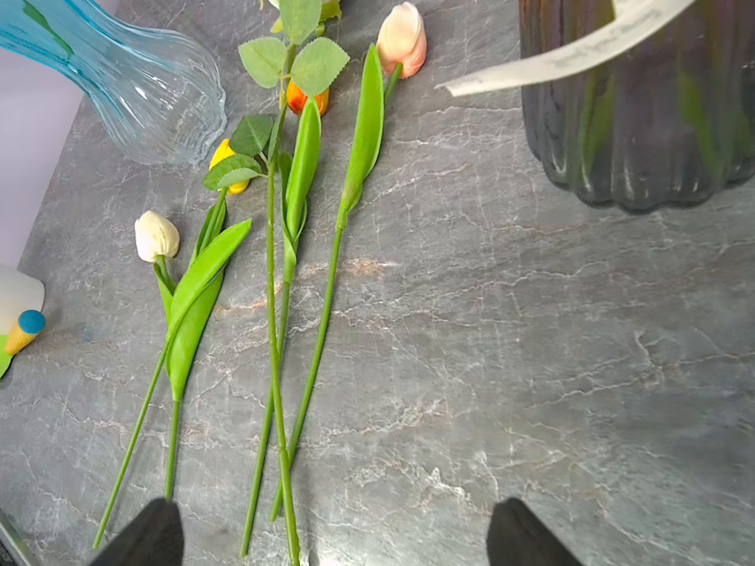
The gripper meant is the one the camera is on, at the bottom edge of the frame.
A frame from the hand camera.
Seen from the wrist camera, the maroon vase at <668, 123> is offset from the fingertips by 11.9 centimetres to the right.
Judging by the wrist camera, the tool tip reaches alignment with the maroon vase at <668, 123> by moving up.
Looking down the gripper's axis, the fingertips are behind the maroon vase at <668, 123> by 9.9 centimetres.
